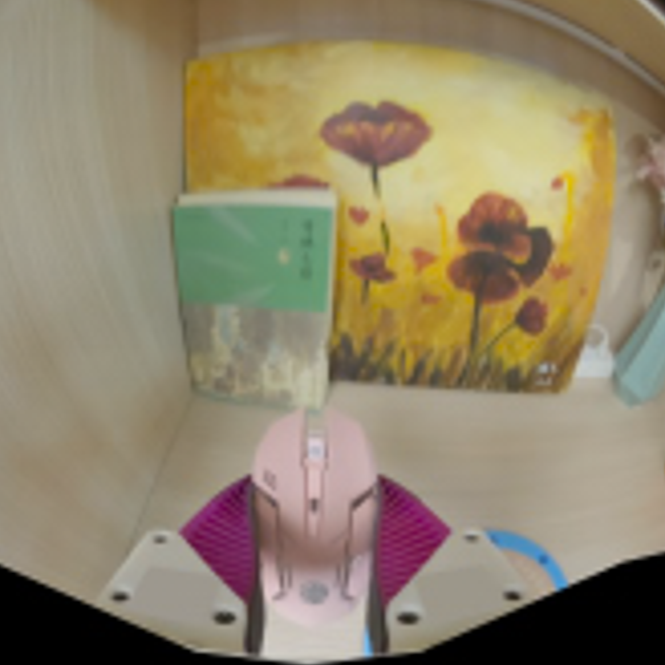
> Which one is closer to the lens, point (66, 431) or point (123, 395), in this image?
point (66, 431)
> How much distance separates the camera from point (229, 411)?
~41.2 cm
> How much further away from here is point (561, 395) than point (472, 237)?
~8.3 cm
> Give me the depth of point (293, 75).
~28.8 cm
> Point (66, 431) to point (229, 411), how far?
~22.4 cm
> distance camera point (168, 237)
~33.8 cm
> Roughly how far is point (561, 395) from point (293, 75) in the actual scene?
~52.4 cm
